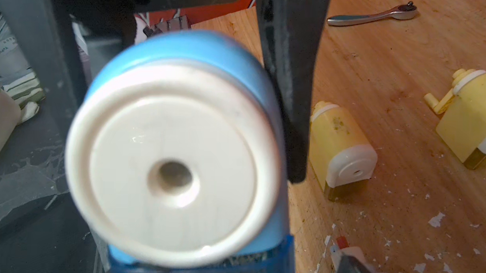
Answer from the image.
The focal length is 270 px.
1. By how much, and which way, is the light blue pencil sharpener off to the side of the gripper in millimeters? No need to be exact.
left 14 millimetres
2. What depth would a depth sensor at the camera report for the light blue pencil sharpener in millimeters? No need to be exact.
approx. 62 millimetres
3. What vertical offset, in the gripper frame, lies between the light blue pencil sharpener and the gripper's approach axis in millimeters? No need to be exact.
up 52 millimetres
